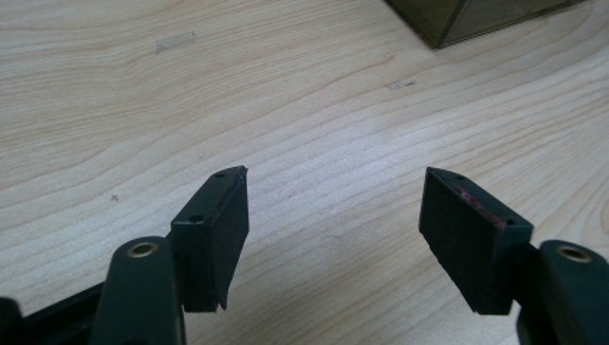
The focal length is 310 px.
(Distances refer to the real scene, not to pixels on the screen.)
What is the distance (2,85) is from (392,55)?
19.8 cm

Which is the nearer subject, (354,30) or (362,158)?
(362,158)

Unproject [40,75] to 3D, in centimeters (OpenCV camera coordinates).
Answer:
(-12.7, -4.7, 14.9)

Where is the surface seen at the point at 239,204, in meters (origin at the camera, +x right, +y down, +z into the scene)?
(-0.019, 0.009, 0.090)

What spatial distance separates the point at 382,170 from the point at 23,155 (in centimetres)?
15.4

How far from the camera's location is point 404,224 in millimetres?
133

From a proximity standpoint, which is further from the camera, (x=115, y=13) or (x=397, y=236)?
(x=115, y=13)

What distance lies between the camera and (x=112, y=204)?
0.405 feet

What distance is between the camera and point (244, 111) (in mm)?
152

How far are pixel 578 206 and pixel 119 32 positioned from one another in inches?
9.79

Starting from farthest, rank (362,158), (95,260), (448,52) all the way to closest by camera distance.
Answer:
(448,52)
(362,158)
(95,260)

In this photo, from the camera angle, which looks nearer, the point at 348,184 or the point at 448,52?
the point at 348,184

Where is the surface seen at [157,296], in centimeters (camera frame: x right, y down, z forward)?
(-2.6, 2.2, 5.4)

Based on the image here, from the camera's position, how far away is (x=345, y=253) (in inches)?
4.89

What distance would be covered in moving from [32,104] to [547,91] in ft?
0.89

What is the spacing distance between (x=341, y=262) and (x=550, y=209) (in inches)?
4.10

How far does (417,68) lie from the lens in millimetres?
179

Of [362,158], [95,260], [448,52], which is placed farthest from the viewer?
[448,52]

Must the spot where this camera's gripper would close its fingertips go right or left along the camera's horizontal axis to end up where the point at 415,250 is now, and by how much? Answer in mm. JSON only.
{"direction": "right", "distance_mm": 36}

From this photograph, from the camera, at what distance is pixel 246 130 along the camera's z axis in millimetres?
147

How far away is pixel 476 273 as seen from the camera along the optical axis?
0.07 meters

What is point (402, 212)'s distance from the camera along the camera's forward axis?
0.445 feet

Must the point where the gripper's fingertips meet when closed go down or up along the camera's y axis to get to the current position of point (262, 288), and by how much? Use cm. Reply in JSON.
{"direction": "down", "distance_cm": 3.5}

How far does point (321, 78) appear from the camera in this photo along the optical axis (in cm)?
16.8

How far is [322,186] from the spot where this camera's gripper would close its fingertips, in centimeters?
2.4

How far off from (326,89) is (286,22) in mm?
57

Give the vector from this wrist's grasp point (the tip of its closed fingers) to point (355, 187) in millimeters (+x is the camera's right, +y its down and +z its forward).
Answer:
(13, -1, 25)
